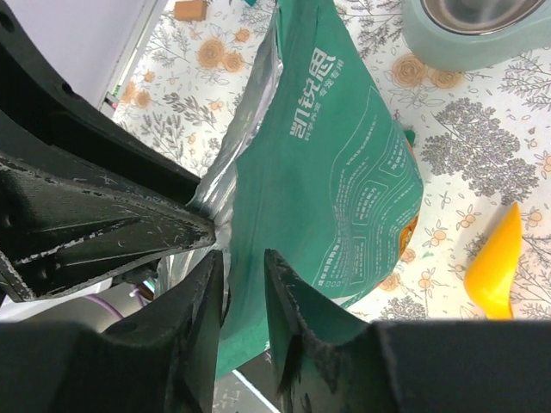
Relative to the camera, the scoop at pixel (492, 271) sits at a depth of 0.369 metres.
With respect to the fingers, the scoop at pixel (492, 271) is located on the right.
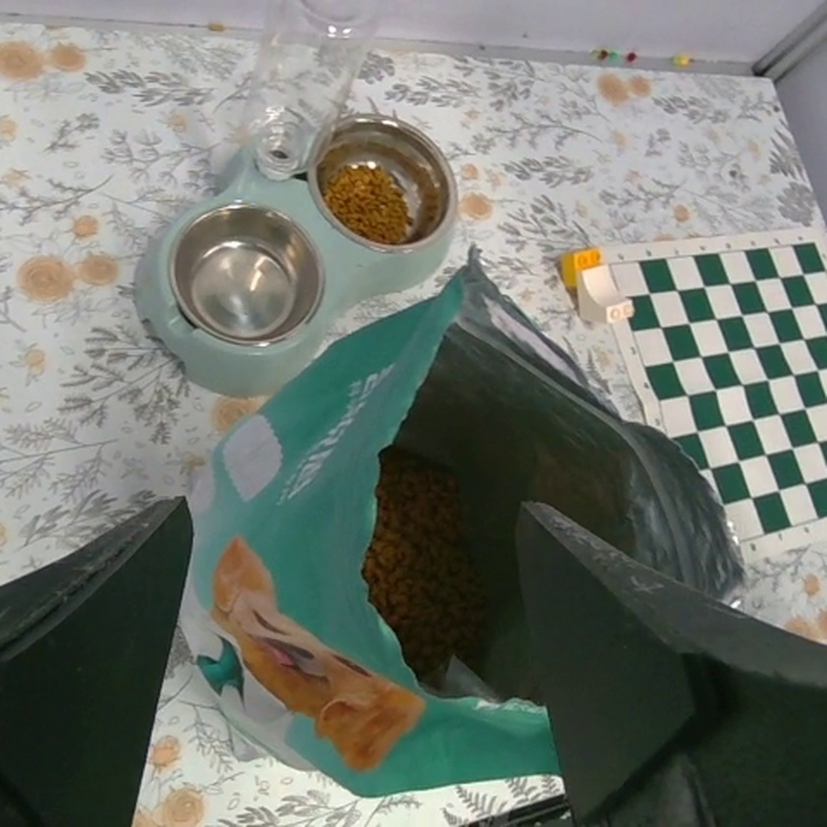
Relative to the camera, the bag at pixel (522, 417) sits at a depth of 0.276 metres.
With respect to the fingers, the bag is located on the right.
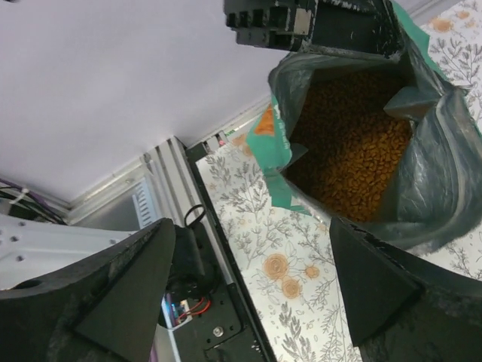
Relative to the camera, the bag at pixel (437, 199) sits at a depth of 0.192 metres.
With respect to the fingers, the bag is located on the right.
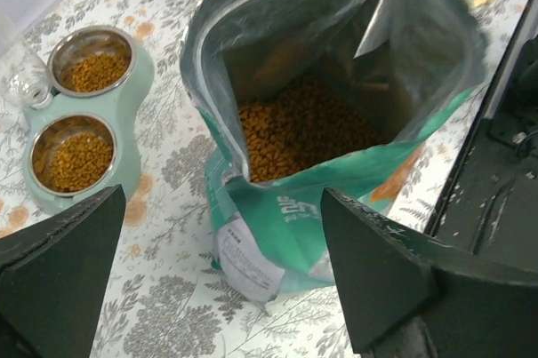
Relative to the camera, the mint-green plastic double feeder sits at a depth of 0.528 metres.
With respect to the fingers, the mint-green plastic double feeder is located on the left.
